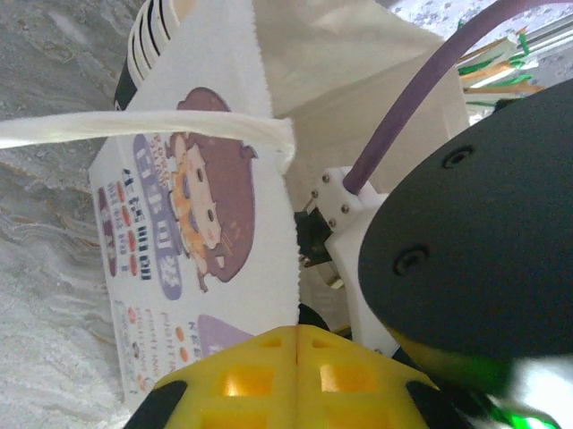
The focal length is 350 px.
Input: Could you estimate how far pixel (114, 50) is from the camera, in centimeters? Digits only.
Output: 33
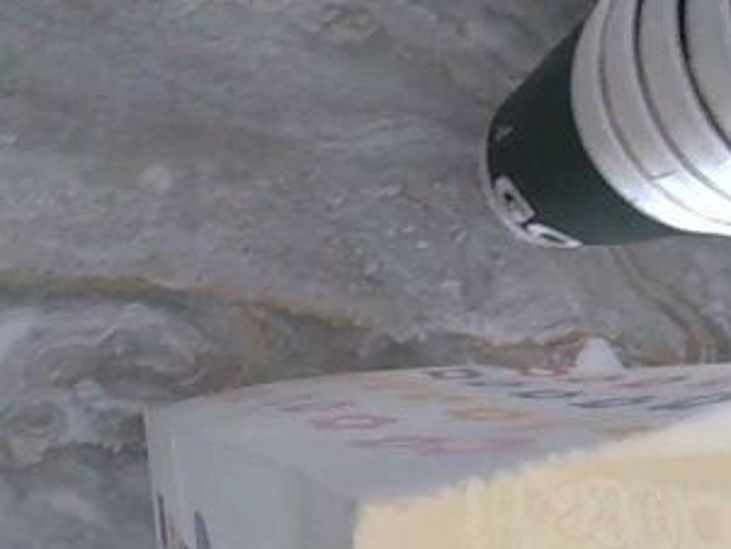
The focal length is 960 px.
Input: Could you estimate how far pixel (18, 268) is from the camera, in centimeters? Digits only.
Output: 32
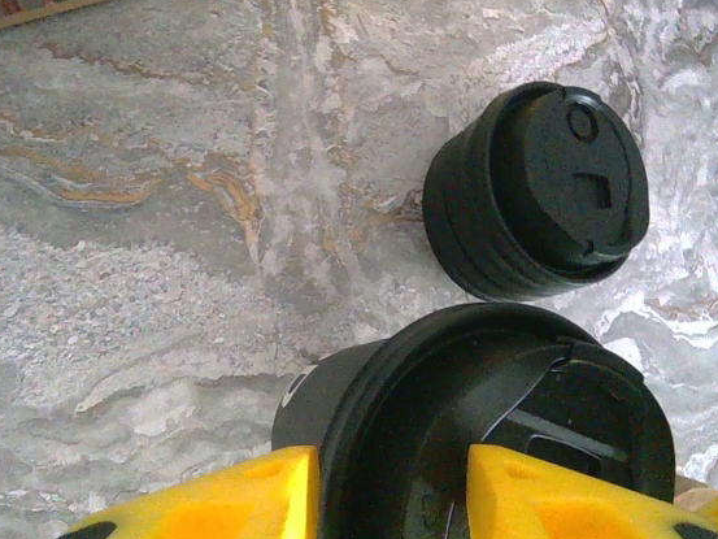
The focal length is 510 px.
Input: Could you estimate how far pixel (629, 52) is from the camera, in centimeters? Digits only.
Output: 31
